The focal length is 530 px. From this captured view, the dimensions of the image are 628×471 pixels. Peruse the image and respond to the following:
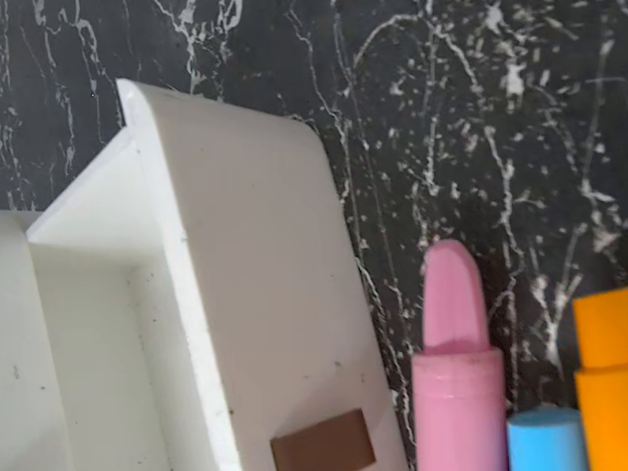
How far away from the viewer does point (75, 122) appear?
42.6cm

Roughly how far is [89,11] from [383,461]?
1.088 ft

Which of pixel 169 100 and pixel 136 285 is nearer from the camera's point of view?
pixel 169 100

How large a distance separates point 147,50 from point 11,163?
0.221 metres

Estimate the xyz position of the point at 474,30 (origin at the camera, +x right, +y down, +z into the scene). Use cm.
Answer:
(5.8, -6.8, 19.3)

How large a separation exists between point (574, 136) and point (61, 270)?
24.6cm

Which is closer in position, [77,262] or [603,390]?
[603,390]

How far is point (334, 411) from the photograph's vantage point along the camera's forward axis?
7.83 inches

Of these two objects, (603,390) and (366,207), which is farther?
(366,207)

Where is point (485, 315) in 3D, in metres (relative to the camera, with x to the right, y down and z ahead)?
(0.058, 0.025, 0.172)

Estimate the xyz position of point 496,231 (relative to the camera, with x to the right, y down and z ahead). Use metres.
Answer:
(0.066, -0.002, 0.185)

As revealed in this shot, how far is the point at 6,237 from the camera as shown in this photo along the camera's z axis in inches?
10.88

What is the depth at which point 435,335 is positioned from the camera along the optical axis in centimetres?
17.6

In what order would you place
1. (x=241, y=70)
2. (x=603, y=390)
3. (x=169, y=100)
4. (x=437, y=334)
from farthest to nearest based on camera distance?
(x=241, y=70) > (x=169, y=100) > (x=437, y=334) > (x=603, y=390)

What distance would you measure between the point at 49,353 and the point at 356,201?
0.152 m

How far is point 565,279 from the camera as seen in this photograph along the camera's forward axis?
0.165m

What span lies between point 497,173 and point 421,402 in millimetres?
81

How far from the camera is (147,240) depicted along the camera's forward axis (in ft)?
0.979

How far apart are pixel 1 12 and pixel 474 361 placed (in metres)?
0.479

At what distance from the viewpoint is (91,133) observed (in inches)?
16.17

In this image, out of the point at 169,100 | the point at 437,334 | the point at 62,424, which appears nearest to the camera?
the point at 437,334

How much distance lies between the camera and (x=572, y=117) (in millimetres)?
165

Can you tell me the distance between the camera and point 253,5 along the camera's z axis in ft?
0.929
